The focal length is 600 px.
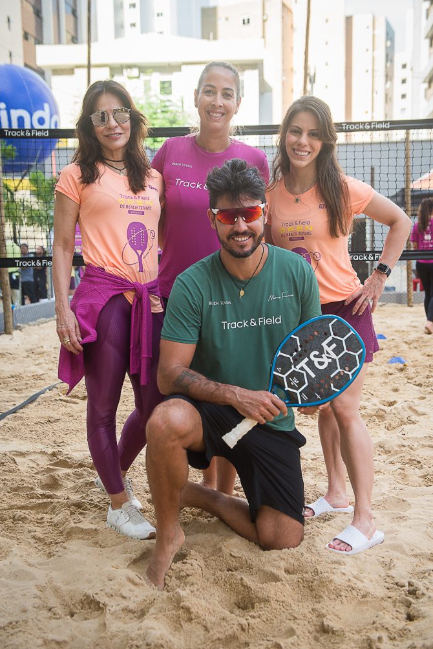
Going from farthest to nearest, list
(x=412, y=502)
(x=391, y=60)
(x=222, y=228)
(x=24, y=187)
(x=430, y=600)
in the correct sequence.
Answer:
(x=391, y=60)
(x=24, y=187)
(x=412, y=502)
(x=222, y=228)
(x=430, y=600)

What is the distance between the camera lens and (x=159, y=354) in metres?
2.77

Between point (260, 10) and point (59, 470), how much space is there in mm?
48366

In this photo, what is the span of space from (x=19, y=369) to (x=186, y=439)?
4223mm

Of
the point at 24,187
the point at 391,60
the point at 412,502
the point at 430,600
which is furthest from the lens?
the point at 391,60

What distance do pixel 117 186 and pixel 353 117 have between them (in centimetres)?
5816

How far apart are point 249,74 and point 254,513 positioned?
111ft

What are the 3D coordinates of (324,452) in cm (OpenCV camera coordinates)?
(54, 64, 302)

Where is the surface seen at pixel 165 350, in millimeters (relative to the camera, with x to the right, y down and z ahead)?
(-213, 107, 2492)

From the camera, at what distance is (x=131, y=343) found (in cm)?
273

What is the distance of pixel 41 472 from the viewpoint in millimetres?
3519

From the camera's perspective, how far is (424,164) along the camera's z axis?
13.2 metres

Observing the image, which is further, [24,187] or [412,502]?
[24,187]

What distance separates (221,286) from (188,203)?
559 millimetres

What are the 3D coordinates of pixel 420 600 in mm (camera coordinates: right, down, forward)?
(707, 955, 2087)

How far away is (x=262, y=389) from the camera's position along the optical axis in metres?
2.54

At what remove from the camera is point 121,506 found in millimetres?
2806

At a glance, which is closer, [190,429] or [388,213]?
[190,429]

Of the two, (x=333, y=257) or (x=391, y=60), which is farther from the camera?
(x=391, y=60)

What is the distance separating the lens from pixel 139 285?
2737mm

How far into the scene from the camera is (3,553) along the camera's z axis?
101 inches

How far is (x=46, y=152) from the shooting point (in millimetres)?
9734

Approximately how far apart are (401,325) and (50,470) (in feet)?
20.1
